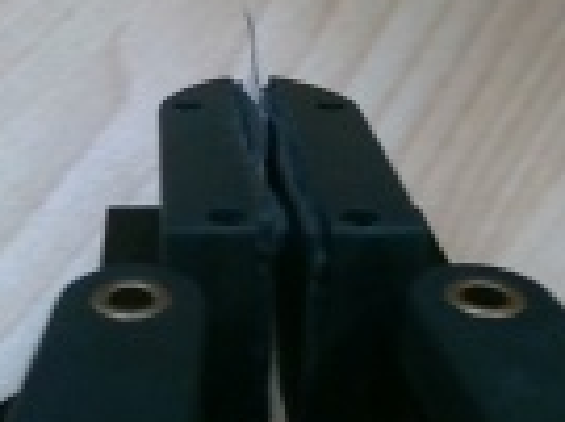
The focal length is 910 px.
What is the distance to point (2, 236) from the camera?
16.1 cm

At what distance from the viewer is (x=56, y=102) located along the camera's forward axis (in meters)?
0.173

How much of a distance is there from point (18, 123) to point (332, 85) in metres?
0.061

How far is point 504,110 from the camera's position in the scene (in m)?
0.173

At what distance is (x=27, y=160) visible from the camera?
168mm

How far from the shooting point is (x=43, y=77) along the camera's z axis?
0.176 metres

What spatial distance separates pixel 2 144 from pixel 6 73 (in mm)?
16

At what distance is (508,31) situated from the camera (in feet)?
0.594

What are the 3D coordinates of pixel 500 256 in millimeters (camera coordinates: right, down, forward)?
(37, 8, 160)

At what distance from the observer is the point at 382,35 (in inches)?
7.10

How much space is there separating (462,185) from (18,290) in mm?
81

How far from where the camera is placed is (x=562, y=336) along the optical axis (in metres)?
0.070

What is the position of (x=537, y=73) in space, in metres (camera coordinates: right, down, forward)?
(0.048, -0.026, 0.177)

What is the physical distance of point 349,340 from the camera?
0.085 meters

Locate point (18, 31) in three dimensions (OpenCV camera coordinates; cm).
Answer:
(-5.4, -3.7, 18.1)

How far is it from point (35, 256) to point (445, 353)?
4.20 inches
